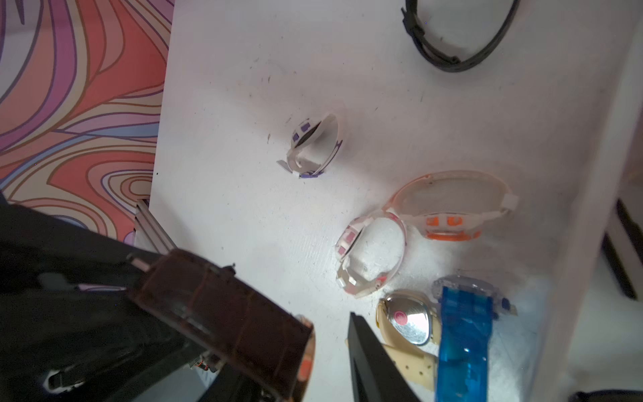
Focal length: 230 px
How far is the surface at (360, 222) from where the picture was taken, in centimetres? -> 19.4 centimetres
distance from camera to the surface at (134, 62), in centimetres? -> 43.4 centimetres
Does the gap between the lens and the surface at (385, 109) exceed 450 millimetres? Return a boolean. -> false
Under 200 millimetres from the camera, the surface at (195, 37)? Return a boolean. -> false
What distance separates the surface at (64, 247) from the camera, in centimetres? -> 8.1 centimetres
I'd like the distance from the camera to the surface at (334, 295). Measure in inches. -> 8.4 inches
